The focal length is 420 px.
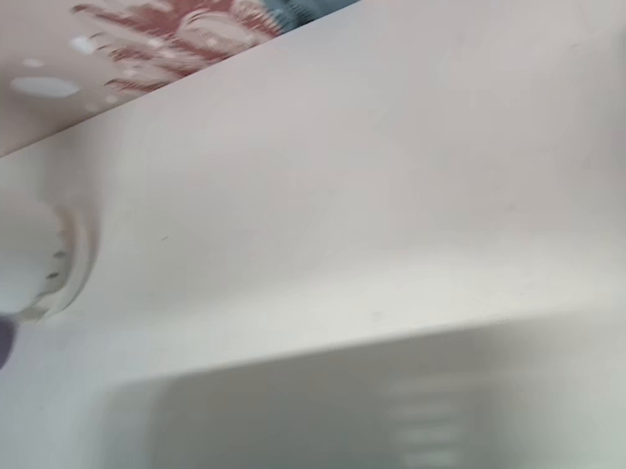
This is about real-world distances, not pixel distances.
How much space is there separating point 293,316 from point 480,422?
16.2 cm

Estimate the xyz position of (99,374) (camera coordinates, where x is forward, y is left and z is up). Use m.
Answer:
(0.446, 0.188, -0.124)

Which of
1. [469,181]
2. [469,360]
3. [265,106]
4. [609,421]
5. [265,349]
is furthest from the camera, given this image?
[265,106]

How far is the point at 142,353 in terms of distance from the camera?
1.385ft

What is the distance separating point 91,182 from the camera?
554mm

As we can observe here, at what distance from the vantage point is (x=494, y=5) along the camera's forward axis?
0.330 m

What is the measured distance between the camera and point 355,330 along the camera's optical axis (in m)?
0.306

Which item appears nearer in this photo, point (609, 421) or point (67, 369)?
point (609, 421)

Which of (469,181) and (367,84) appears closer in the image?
(469,181)

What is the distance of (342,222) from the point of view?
1.128 ft

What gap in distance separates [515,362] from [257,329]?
204mm

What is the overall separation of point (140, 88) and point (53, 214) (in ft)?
0.505

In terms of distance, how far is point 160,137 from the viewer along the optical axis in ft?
1.679

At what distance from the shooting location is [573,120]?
0.860 feet

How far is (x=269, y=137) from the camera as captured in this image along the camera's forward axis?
0.423m

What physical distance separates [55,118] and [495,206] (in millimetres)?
546

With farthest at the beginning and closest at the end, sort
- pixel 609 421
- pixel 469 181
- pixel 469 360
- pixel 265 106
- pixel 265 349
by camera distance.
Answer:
pixel 265 106, pixel 265 349, pixel 469 181, pixel 469 360, pixel 609 421

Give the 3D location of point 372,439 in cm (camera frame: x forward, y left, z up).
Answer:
(27.4, -3.9, -12.9)

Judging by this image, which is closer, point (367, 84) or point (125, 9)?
point (367, 84)

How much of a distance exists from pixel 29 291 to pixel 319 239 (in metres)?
0.300

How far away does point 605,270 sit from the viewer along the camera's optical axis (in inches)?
8.71

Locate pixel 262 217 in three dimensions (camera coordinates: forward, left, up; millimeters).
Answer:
(394, 38, 12)

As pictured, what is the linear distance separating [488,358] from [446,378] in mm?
30
